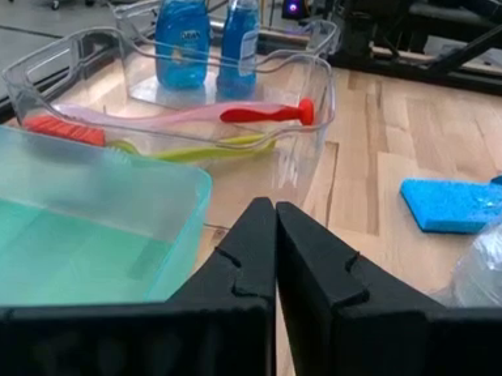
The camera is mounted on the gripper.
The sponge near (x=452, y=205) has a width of 3.2 in.
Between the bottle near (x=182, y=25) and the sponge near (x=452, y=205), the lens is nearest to the sponge.
